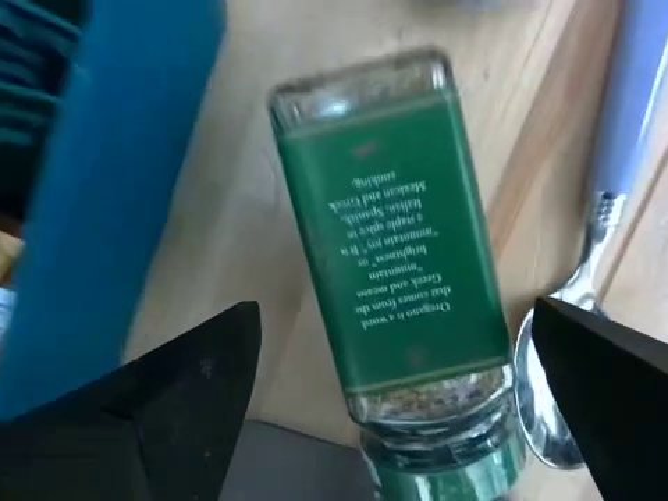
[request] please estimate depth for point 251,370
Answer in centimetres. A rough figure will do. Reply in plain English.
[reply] From the viewpoint of this photo, point 251,370 is 10 centimetres away.
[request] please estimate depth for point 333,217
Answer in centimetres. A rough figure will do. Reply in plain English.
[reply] From the viewpoint of this photo, point 333,217 is 10 centimetres away.
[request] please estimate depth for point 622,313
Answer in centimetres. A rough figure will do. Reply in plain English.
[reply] From the viewpoint of this photo, point 622,313 is 14 centimetres away.
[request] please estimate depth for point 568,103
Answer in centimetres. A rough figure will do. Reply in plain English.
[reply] From the viewpoint of this photo, point 568,103 is 13 centimetres away.
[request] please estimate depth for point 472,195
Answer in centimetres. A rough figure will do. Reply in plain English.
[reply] From the viewpoint of this photo, point 472,195 is 10 centimetres away.
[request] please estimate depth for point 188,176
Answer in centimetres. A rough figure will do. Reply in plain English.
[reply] From the viewpoint of this photo, point 188,176 is 15 centimetres away.
